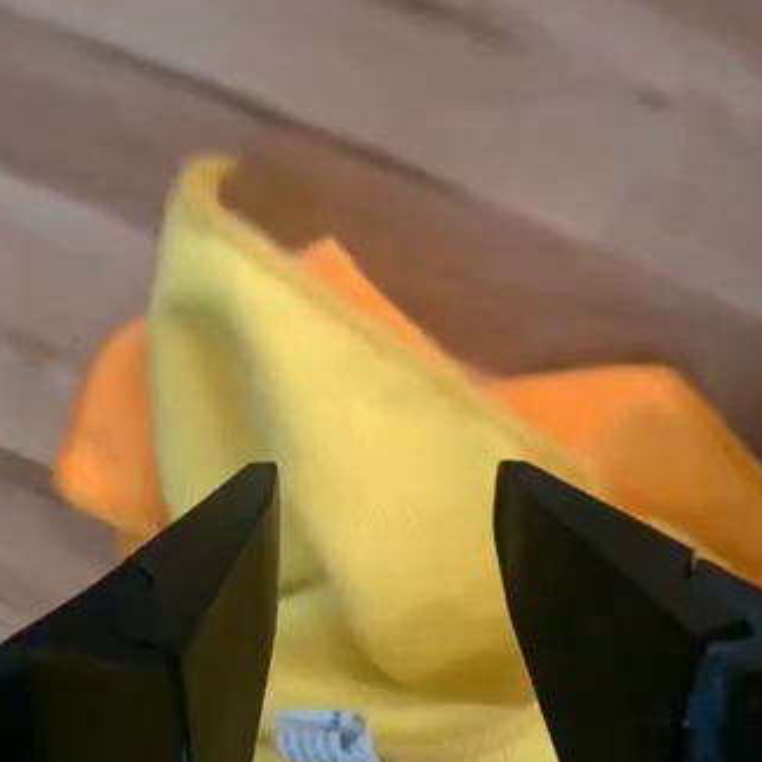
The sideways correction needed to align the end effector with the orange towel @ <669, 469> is nine centimetres to the right.
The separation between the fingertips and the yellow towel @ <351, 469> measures six centimetres.
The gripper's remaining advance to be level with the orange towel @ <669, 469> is ten centimetres.
